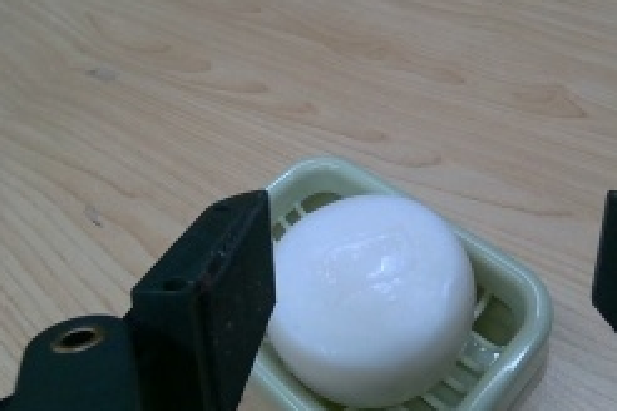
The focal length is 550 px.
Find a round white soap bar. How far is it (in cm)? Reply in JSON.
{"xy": [369, 322], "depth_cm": 15.4}
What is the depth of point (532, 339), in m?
0.165
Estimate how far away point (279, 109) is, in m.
0.303
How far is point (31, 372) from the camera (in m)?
0.060
